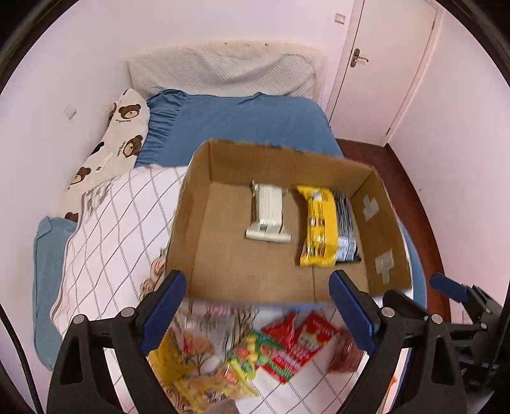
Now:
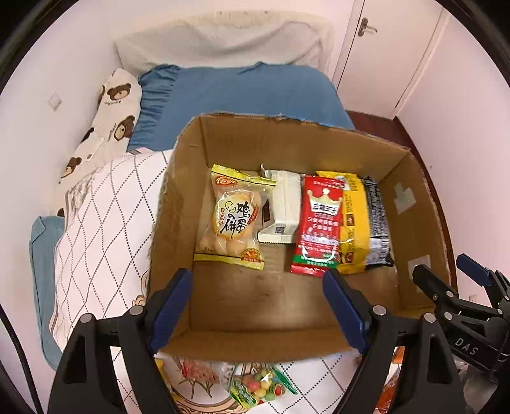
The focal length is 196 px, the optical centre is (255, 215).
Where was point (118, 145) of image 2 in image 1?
[126, 161]
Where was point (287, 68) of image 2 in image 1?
[283, 100]
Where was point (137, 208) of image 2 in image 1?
[152, 210]
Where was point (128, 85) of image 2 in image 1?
[138, 106]
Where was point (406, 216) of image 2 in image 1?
[372, 221]
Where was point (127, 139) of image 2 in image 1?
[134, 157]
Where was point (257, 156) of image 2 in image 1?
[249, 173]
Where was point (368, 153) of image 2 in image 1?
[338, 171]
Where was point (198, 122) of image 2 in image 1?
[207, 146]
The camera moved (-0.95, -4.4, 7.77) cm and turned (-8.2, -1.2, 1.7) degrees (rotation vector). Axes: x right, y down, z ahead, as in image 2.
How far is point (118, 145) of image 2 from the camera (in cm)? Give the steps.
Match in image 1: (126, 161)
Lens distortion: too large to triangulate
Depth by eye ≈ 76.1 cm
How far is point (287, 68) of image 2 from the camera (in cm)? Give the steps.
Match in image 1: (283, 100)
Lens distortion: too large to triangulate
Depth by eye ≈ 104.4 cm
